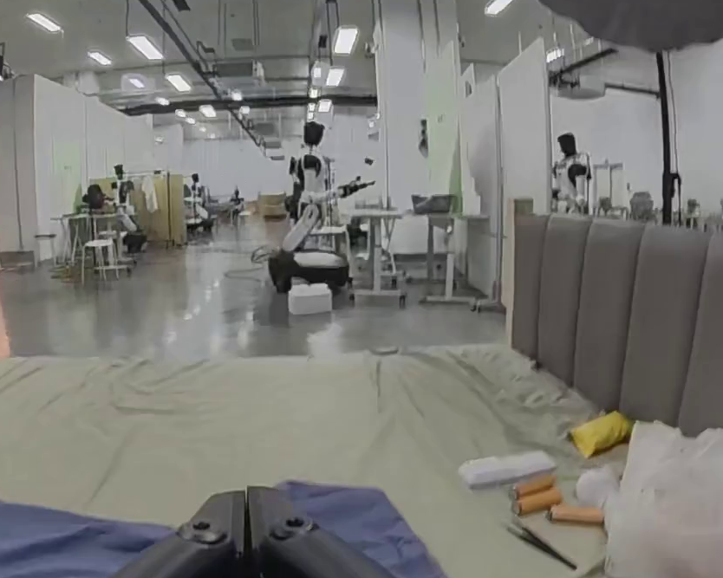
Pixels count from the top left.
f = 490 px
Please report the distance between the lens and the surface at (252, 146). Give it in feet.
about 24.2 ft
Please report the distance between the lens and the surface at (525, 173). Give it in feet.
about 9.9 ft
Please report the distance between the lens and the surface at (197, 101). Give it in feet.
about 23.2 ft
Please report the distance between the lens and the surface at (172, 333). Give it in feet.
about 10.6 ft
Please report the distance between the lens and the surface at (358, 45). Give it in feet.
about 24.0 ft
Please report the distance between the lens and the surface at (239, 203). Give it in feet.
about 23.6 ft
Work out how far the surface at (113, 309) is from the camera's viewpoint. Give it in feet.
about 12.6 ft
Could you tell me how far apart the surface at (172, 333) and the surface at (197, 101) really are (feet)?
about 17.1 ft
